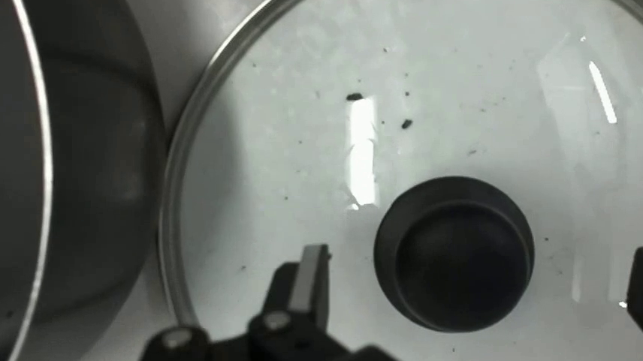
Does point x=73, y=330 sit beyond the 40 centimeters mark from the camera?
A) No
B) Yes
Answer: A
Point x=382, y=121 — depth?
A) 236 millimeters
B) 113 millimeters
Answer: A
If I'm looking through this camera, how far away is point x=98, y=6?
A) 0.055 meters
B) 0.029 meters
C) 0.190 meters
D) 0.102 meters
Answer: C
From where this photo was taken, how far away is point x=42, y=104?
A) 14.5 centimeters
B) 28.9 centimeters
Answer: A
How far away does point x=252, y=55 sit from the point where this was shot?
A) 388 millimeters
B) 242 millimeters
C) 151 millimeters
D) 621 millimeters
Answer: B
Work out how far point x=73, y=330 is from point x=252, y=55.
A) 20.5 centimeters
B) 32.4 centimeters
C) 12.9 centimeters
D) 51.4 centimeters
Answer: C
